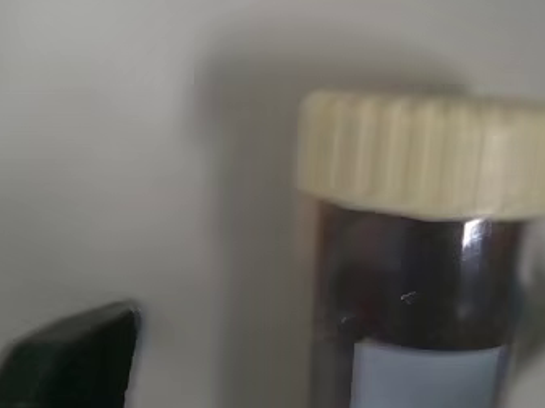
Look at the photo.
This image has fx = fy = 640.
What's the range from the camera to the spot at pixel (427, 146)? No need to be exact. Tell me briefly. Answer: Its depth is about 69 millimetres.
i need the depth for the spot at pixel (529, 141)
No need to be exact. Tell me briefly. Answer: Around 70 millimetres.
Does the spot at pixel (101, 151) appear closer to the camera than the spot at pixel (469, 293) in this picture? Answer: no
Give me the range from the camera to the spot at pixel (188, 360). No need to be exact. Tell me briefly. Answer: I'd say 101 millimetres.
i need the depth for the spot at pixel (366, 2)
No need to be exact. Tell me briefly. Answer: Somewhere near 92 millimetres.
